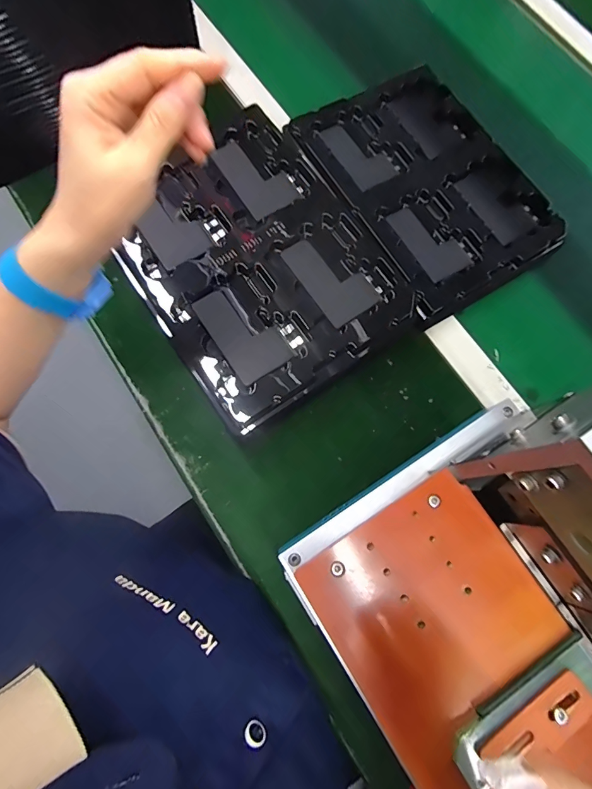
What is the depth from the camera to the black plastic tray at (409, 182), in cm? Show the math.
Opposite edges: (360, 93), (499, 288)
Actual size across the line of sight: about 28.1 cm
Apparent size = sqrt((499 - 360)^2 + (288 - 93)^2) = 239 px
Focal length: about 400 px
Distance = focal length * actual size / apparent size = 400 * 28.1 / 239 = 47.0 cm
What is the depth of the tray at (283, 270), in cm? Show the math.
Opposite edges: (166, 166), (324, 385)
Actual size across the line of sight: about 26.0 cm
Apparent size = sqrt((324 - 166)^2 + (385 - 166)^2) = 270 px
Distance = focal length * actual size / apparent size = 400 * 26.0 / 270 = 38.5 cm
